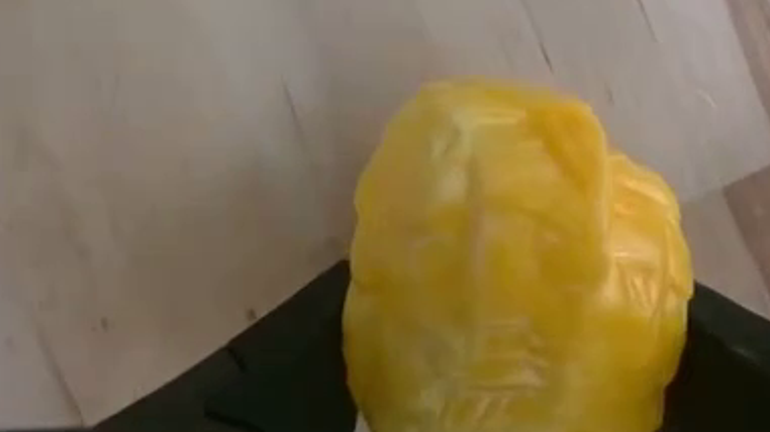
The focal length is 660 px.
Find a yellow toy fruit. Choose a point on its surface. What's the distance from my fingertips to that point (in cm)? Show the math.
Where the fingertips would meet: pixel (514, 290), depth ≈ 10.9 cm
Yellow toy fruit: pixel (522, 259), depth ≈ 7.4 cm
Ahead = object depth - fingertip depth = 7.4 - 10.9 = -3.5 cm
Right of the fingertips ≈ -0.2 cm
Down from the fingertips ≈ -0.9 cm
Total distance = sqrt(ahead^2 + right^2 + down^2) = sqrt((-3.5)^2 + (-0.2)^2 + (-0.9)^2) = 3.6 cm
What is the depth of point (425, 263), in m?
0.077
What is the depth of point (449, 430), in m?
0.076
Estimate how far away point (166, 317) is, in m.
0.111
